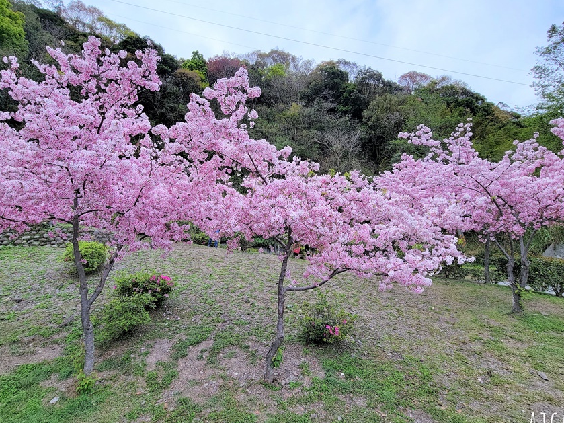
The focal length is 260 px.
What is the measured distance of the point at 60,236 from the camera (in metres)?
9.87

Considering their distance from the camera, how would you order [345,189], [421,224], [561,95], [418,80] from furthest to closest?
[418,80] > [561,95] > [345,189] > [421,224]

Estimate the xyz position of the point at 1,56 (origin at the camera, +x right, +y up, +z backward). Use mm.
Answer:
(-13879, 7687, -11840)

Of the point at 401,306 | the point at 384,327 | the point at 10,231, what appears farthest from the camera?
the point at 10,231

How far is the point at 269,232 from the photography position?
12.2ft

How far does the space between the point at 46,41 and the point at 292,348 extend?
840 inches

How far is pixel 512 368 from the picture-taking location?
418cm

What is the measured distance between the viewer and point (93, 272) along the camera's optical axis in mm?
7070

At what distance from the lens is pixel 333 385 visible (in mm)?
3614

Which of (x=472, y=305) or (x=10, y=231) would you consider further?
(x=10, y=231)

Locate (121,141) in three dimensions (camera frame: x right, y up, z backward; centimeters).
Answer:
(-203, 89, -317)

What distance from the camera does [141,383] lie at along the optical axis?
3.55m

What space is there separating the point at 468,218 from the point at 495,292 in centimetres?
297

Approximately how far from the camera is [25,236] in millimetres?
9447

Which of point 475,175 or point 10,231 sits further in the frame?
point 10,231

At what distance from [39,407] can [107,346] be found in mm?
1143

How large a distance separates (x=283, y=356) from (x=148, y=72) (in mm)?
5075

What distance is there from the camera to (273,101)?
23.8m

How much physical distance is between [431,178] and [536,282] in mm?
4419

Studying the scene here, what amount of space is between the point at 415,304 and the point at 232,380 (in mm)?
4884

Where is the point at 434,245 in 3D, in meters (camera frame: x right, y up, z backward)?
(2.11, -0.45, -3.84)

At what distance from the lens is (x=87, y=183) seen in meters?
3.24

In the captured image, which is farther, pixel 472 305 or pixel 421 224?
pixel 472 305
